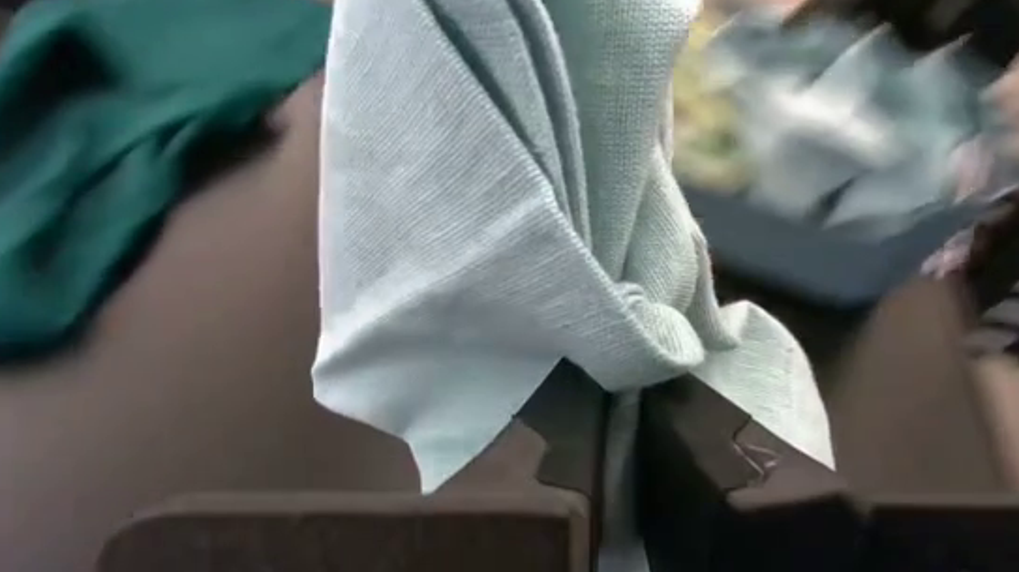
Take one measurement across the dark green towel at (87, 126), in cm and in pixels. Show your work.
Real span ≈ 14.1 cm
Edges: (0, 46), (172, 203)
Span in pixels = √((172 − 0)² + (203 − 46)²) = 233 px
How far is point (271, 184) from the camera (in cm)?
43.5
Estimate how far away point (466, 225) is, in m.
0.089
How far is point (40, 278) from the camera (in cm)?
32.5
